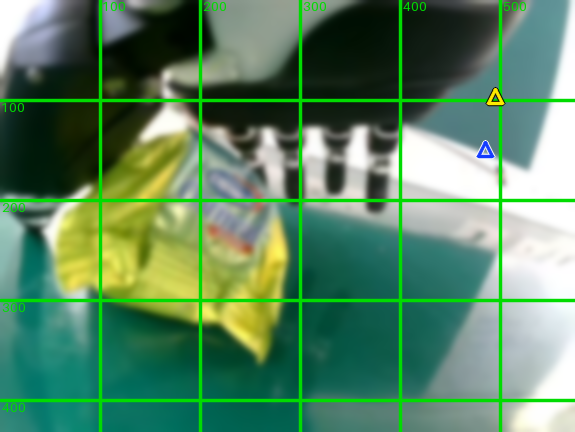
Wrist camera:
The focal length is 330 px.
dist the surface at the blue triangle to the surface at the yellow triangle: 116 mm
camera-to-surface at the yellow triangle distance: 628 mm
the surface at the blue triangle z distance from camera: 664 mm
